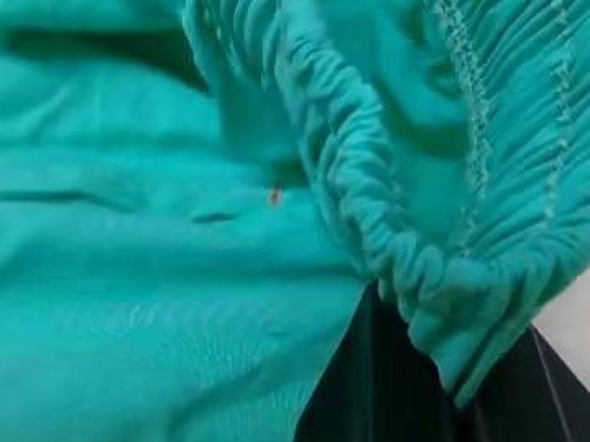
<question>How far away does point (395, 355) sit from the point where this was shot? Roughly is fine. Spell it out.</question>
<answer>Six centimetres.</answer>
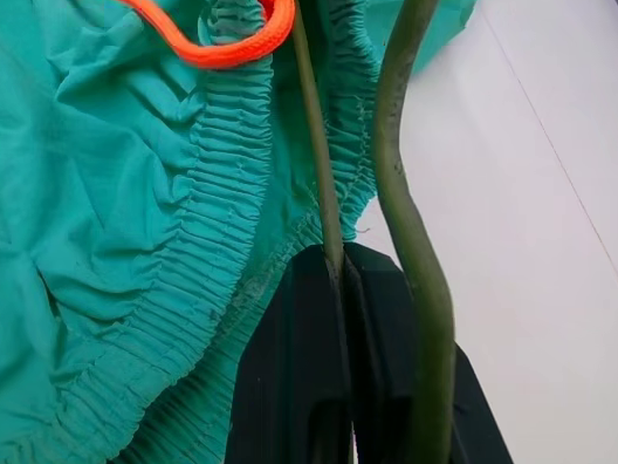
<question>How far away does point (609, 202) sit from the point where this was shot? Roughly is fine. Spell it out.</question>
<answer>Thirty-four centimetres.</answer>
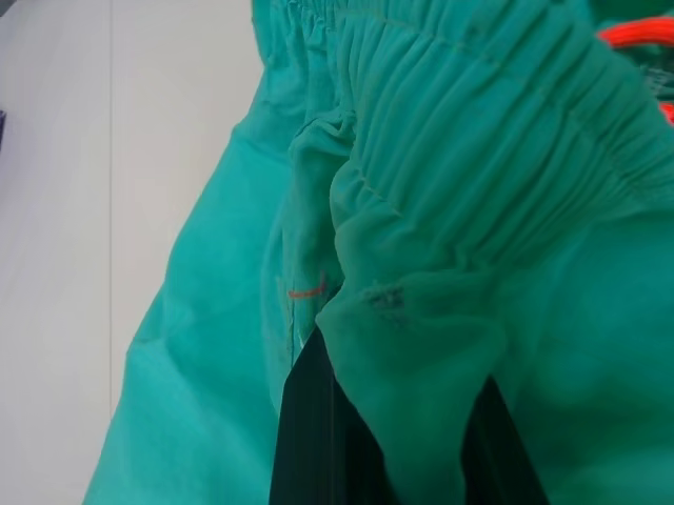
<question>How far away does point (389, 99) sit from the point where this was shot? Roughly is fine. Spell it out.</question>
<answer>Seven centimetres.</answer>
